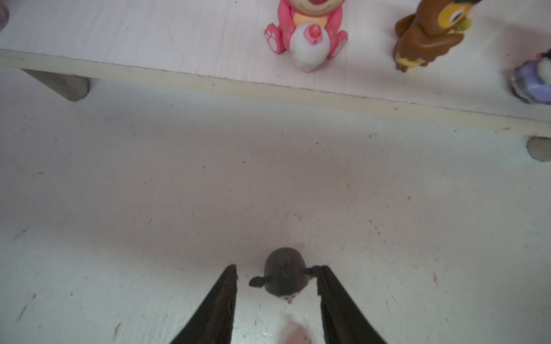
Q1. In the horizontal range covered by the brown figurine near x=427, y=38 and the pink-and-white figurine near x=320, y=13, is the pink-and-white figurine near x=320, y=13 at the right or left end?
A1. left

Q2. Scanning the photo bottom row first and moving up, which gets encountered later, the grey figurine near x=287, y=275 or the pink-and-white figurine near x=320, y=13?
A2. the pink-and-white figurine

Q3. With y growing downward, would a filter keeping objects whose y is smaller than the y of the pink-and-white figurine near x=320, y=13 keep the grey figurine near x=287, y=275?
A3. no

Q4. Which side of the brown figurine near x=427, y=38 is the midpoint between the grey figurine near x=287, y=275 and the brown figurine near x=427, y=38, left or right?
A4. left

